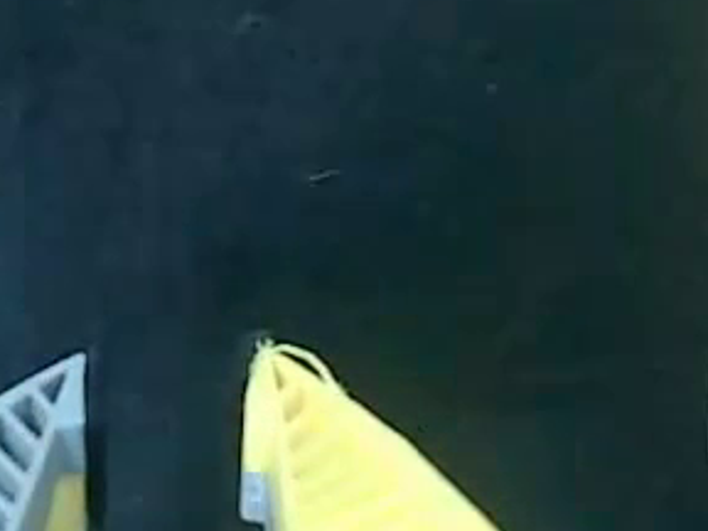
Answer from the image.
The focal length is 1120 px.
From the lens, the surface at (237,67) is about 14.0 centimetres away.
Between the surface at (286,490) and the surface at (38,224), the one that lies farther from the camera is the surface at (38,224).
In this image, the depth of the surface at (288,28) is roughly 14.1 centimetres.
